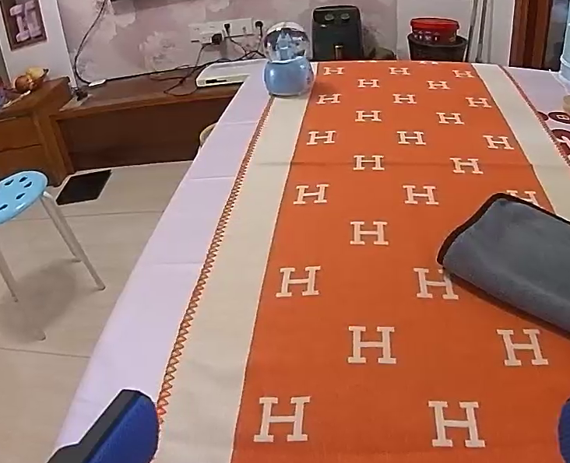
<question>How far away from the viewer does the blue stool at x=14, y=200 sit in feet?</question>
<answer>Roughly 4.6 ft</answer>
<question>Estimate the camera's range to the orange table runner at x=357, y=356. Give it in feet.</question>
<answer>Roughly 1.5 ft</answer>
<question>Please verify whether the lens is less than 4 ft from pixel x=465, y=280.</question>
<answer>Yep</answer>
<question>what depth is pixel x=493, y=23 at
Give it in feet.</question>
<answer>Roughly 6.2 ft</answer>
